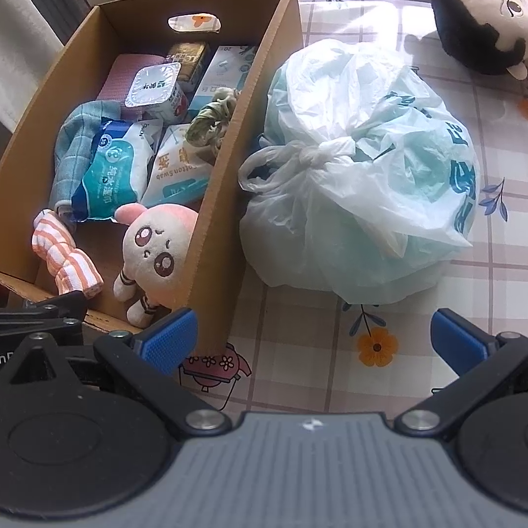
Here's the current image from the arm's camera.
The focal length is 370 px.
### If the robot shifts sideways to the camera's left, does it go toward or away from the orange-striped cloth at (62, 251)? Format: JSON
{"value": "toward"}

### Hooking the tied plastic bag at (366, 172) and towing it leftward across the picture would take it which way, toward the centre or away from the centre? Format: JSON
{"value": "toward the centre"}

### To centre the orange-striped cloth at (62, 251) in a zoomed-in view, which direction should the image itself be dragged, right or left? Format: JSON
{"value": "right"}

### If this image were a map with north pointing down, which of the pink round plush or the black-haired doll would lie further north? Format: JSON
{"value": "the pink round plush"}

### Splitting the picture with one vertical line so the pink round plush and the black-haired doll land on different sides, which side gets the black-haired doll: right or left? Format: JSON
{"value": "right"}

